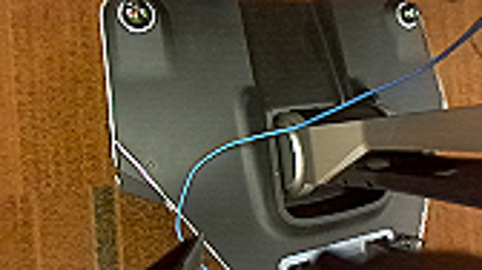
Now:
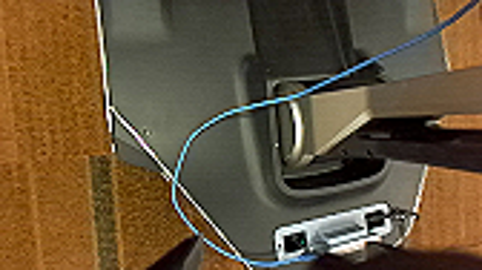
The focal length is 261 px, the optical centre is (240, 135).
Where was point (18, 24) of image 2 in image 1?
[28, 61]
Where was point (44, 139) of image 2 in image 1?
[49, 170]
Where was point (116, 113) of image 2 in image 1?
[121, 148]
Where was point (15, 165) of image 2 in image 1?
[19, 197]
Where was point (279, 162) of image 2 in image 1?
[281, 191]
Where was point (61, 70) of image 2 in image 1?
[68, 103]
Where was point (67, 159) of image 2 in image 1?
[70, 190]
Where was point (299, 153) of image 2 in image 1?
[301, 182]
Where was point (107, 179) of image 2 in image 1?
[110, 208]
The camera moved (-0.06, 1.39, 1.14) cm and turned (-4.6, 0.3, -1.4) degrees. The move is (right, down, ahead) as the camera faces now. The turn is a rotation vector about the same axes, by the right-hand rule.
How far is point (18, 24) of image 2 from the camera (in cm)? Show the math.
In image 1: (28, 61)
Lens distortion: small
Without the rotation = (28, 61) rotated by (4.6, -0.3, 1.4) degrees = (22, 32)
Parallax in y = 32 - 24 = 8 px, too small to triangulate
Estimated depth ≈ 58.9 cm
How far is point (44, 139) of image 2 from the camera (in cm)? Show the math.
In image 1: (49, 170)
Lens distortion: small
Without the rotation = (49, 170) rotated by (4.6, -0.3, 1.4) degrees = (48, 144)
Parallax in y = 144 - 139 = 5 px, too small to triangulate
Estimated depth ≈ 60.8 cm
